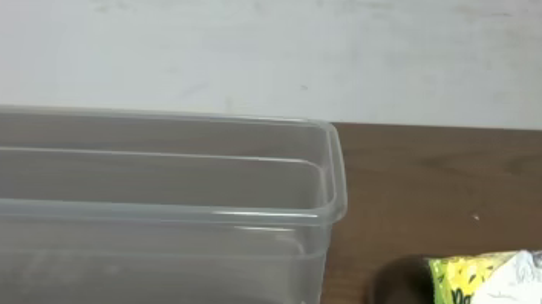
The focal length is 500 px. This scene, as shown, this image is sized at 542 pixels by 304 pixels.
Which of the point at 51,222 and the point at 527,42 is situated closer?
the point at 51,222

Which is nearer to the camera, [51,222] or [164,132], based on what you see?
[51,222]

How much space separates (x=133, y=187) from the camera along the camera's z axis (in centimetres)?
39.9

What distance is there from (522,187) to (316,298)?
30.3 cm

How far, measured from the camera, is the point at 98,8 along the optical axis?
57.9 centimetres

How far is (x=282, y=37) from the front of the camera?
58.4cm

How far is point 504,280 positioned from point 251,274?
0.167 meters

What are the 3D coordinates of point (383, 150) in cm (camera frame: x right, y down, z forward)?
(12.8, -0.1, 55.9)

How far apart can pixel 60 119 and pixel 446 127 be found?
44.6cm

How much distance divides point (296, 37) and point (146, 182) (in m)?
0.273

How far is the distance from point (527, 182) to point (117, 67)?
1.560ft

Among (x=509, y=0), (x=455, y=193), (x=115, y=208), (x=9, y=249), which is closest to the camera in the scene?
(x=115, y=208)

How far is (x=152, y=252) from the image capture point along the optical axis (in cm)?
28.4

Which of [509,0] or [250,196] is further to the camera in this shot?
[509,0]

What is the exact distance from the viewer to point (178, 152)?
1.261 ft

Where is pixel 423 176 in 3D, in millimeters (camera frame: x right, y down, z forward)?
(159, 26, 507)

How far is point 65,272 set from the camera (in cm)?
29.7

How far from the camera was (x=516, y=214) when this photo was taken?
442 millimetres

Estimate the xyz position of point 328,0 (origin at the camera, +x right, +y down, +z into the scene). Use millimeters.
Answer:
(65, -167, 565)

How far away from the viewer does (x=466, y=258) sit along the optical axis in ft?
1.064

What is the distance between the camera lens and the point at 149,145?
38.5 centimetres

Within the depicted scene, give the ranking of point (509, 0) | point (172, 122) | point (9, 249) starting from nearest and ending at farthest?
point (9, 249)
point (172, 122)
point (509, 0)

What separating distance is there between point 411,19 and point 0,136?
16.80 inches
